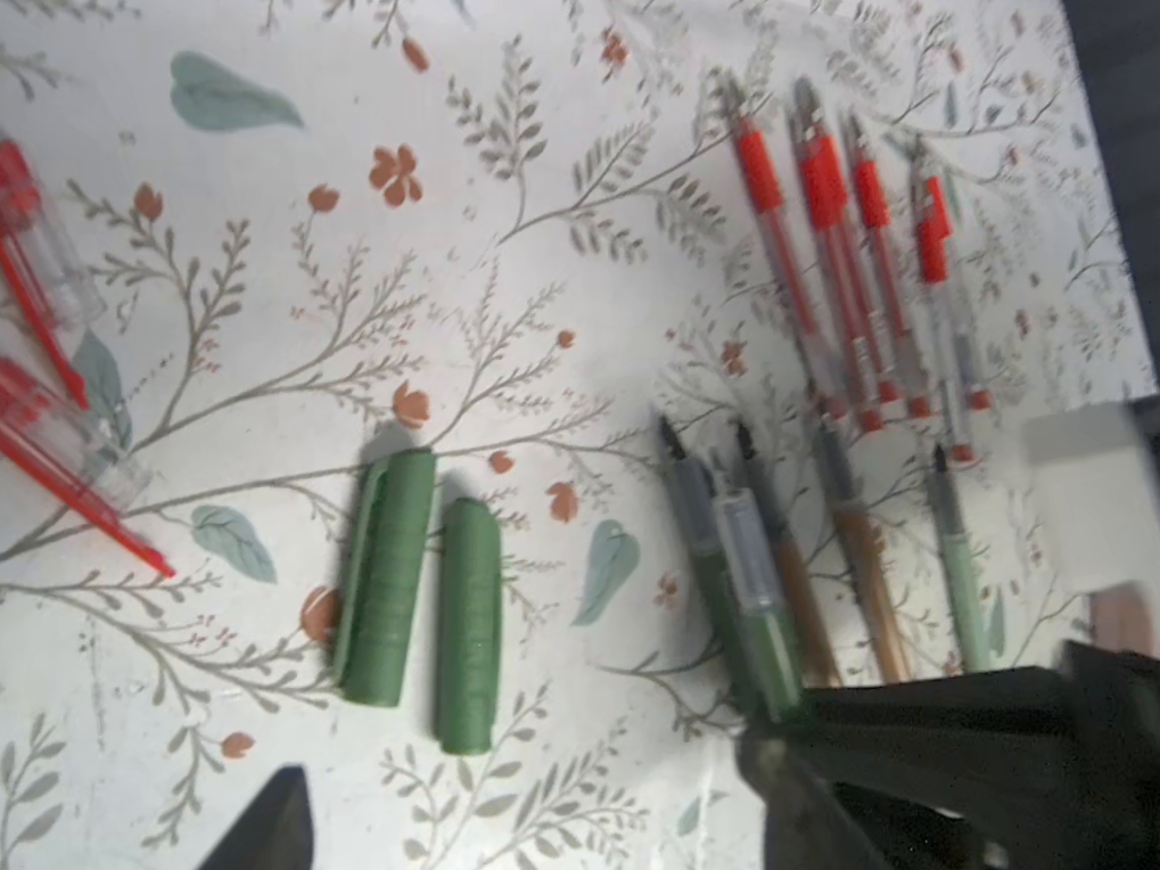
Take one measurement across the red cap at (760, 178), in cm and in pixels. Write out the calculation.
Actual size ≈ 3.3 cm
Opposite edges: (743, 127), (771, 210)
Size in the image = √((771 - 743)² + (210 - 127)²) = 88 px
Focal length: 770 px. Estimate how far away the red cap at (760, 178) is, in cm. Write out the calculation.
Distance from the camera = focal length × actual size / size in the image = 770 × 3.3 / 88 = 28.9 cm
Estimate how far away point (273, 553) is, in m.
0.177
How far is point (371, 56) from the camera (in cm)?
21.4
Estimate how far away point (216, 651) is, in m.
0.167
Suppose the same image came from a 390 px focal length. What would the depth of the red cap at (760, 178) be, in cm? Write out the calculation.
Distance from the camera = focal length × actual size / size in the image = 390 × 3.3 / 88 = 14.6 cm
